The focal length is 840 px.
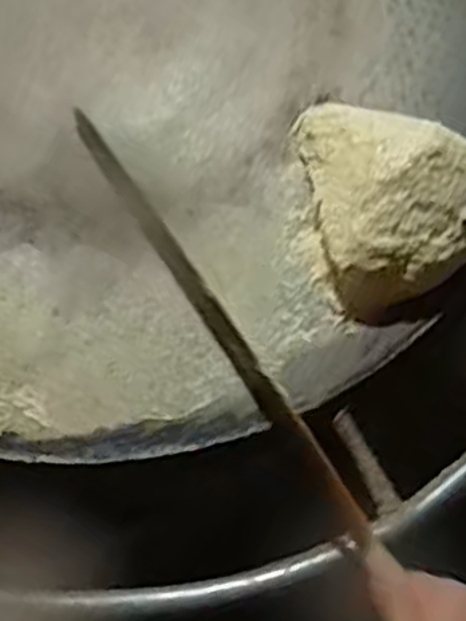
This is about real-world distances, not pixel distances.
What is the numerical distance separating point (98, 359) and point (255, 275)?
11.5 centimetres

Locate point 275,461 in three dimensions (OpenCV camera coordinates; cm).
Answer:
(3.8, 13.7, 76.3)

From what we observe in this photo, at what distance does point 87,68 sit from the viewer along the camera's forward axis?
604 millimetres

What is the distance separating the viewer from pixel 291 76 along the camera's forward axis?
601mm

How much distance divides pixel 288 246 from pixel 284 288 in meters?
0.029

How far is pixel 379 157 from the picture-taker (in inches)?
20.71

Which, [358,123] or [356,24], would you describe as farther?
[356,24]

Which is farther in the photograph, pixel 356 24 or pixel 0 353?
pixel 356 24

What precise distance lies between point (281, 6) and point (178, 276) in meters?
0.225

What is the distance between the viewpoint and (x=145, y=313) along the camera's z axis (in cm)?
54.5

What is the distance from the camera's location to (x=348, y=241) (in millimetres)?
516

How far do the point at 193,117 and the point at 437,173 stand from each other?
180 millimetres

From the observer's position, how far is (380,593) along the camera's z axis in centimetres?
45.1

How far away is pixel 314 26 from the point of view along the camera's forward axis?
24.32 inches

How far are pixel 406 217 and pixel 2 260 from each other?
0.264m

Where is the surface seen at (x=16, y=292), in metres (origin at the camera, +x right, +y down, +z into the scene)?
(-0.142, -0.012, 0.552)

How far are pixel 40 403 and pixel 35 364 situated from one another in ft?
0.086

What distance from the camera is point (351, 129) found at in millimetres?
554

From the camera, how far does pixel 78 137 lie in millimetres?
586

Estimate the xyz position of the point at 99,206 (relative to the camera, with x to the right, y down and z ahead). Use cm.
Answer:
(-9.0, -7.0, 56.8)

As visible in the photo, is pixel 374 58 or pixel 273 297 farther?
pixel 374 58
